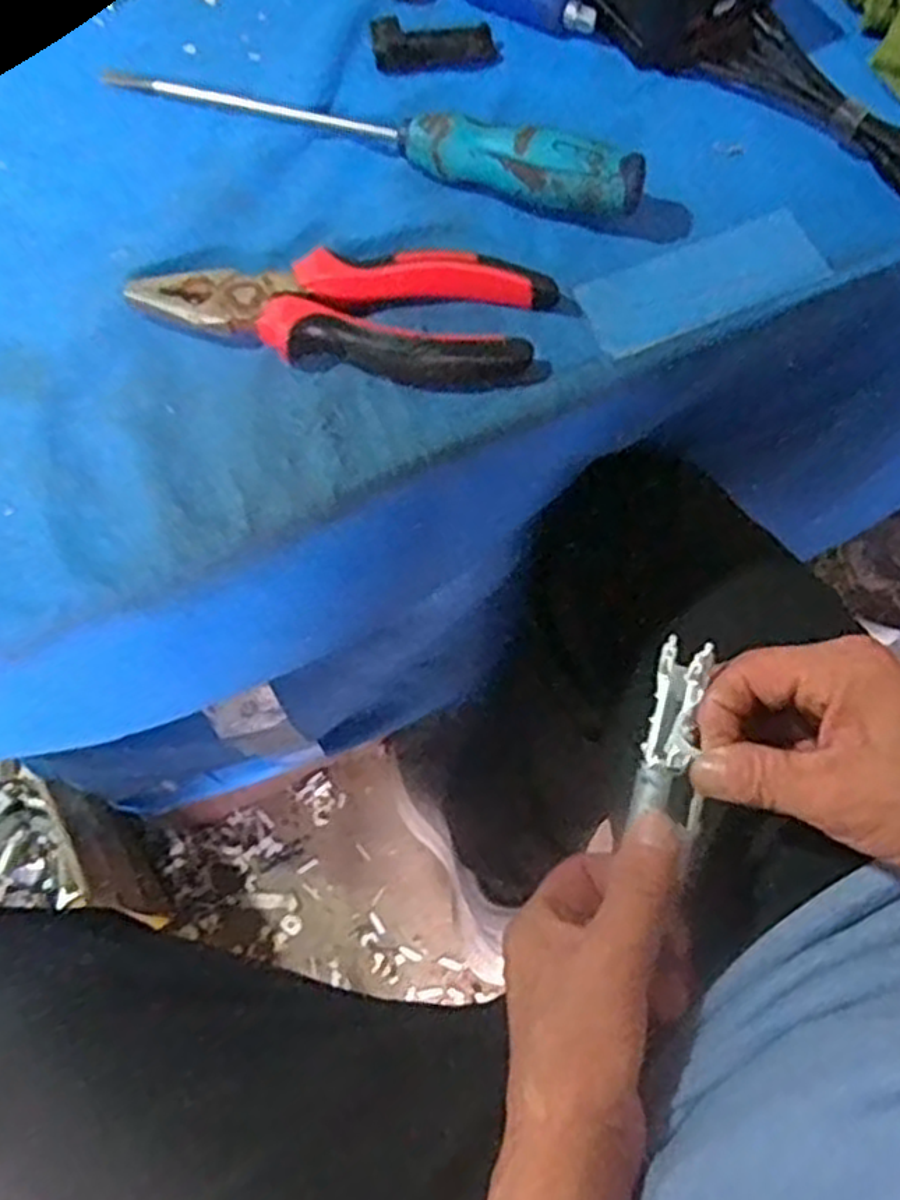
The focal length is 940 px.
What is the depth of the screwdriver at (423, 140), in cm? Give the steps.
Edge pixels: (105, 75), (625, 215)
Real span parallel to the image plane: about 23.8 cm
Apparent span = sqrt((625 - 105)^2 + (215 - 75)^2) = 539 px
Distance from the camera = focal length * real span / apparent span = 940 * 23.8 / 539 = 41.5 cm
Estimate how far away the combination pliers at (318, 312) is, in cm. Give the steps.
Edge pixels: (124, 297), (544, 367)
Real span parallel to the image plane: about 17.2 cm
Apparent span = sqrt((544 - 124)^2 + (367 - 297)^2) = 426 px
Distance from the camera = focal length * real span / apparent span = 940 * 17.2 / 426 = 38.0 cm
